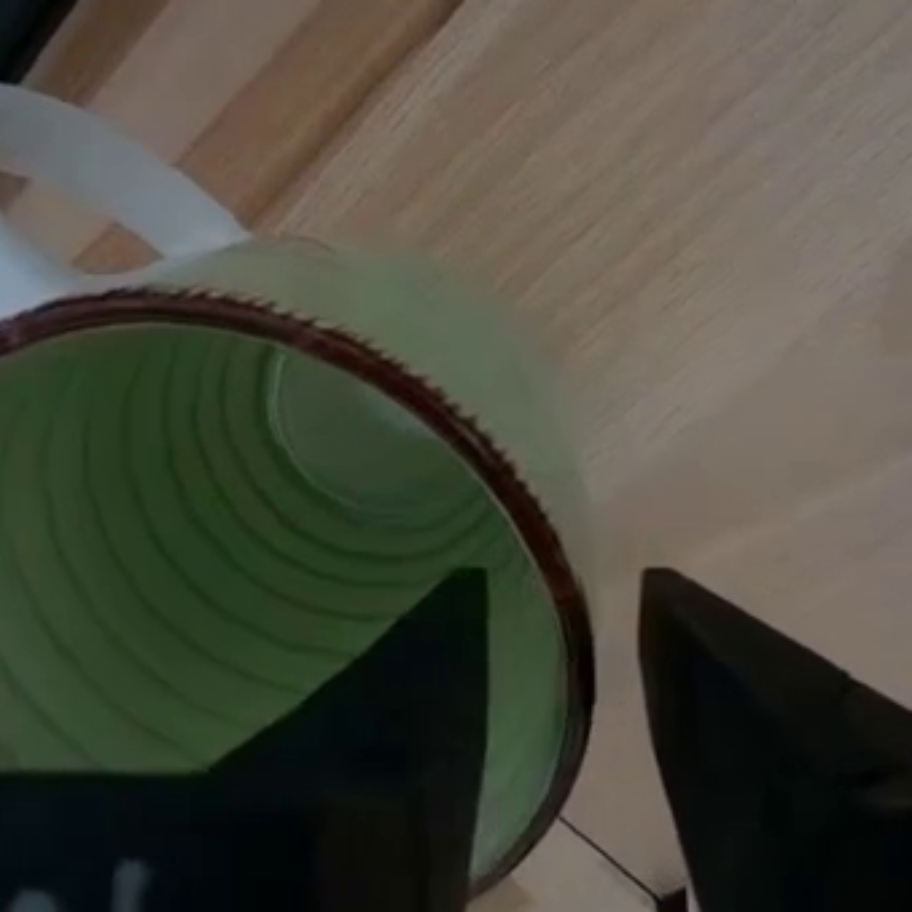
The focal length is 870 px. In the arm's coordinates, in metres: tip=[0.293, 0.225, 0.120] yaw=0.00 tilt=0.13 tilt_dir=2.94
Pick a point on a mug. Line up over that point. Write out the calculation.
Mug: pixel (195, 566)
Spot straight below the gripper: (599, 424)
Offset right in the picture: about -0.066 m
Offset up in the picture: about -0.009 m
Picture right, in the arm's axes = (cos(yaw), sin(yaw)) = (cos(0.00), sin(0.00)) = (1.000, 0.000)
Picture up, in the arm's axes = (-sin(yaw), cos(yaw)) = (0.000, 1.000)
Move = offset right * picture right + offset up * picture up = -0.066 * (1.000, 0.000) + (-0.009) * (0.000, 1.000) = (-0.066, -0.009) m
Target = tip + move = (0.293, 0.225) + (-0.066, -0.009) = (0.227, 0.216) m
Distance to move = sqrt((-0.066)^2 + (-0.009)^2) = 0.067 m
Lined up before moving (within 0.02 m)? 0.067 >= 0.02, so no
